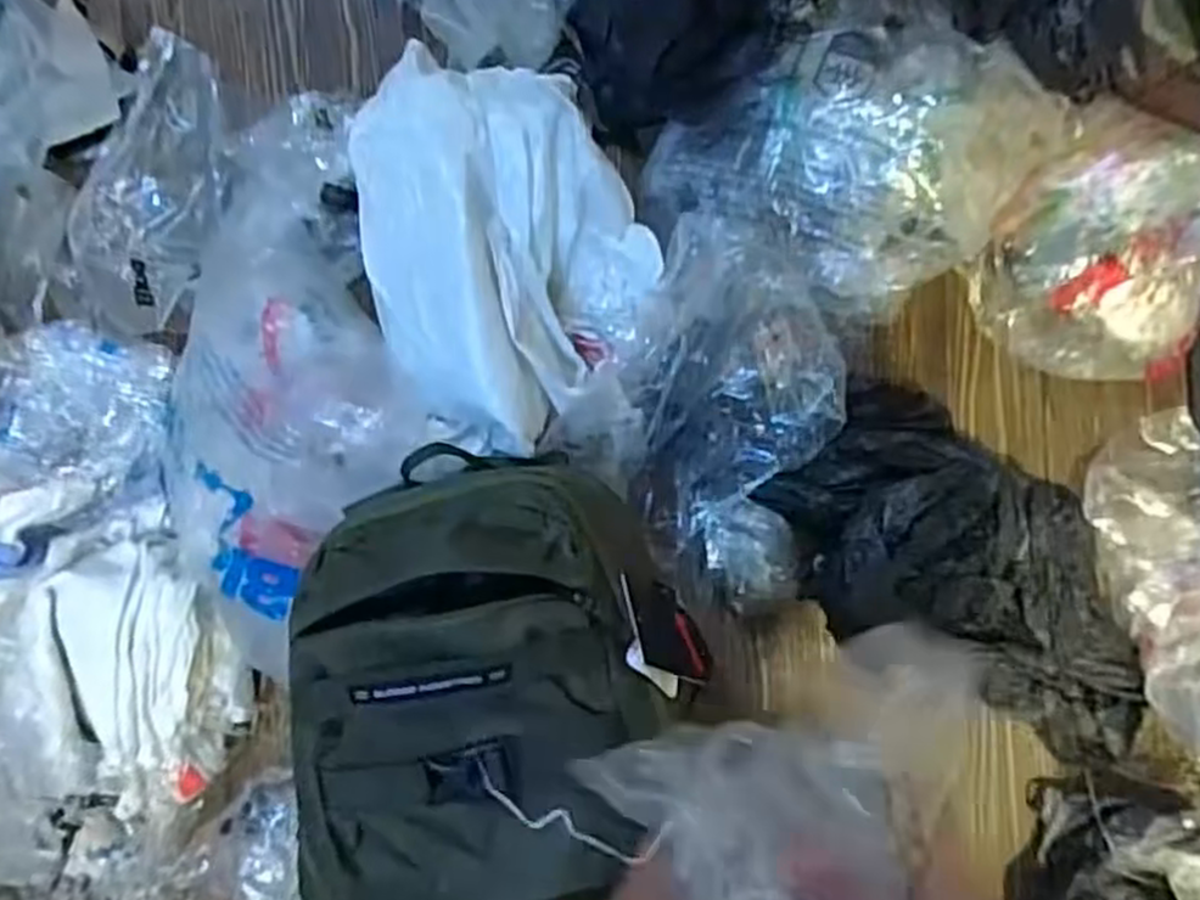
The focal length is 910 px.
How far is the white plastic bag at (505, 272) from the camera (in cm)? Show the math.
Edge pixels: (523, 70), (523, 453)
Real size ~ 28.9 cm
Apparent size = 453 - 70 = 383 px
Distance from the camera = focal length * real size / apparent size = 910 * 28.9 / 383 = 68.7 cm
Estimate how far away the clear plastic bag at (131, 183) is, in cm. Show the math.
Edge pixels: (194, 46), (107, 332)
Real size ~ 26.1 cm
Apparent size = sqrt((194 - 107)**2 + (332 - 46)**2) = 299 px
Distance from the camera = focal length * real size / apparent size = 910 * 26.1 / 299 = 79.4 cm
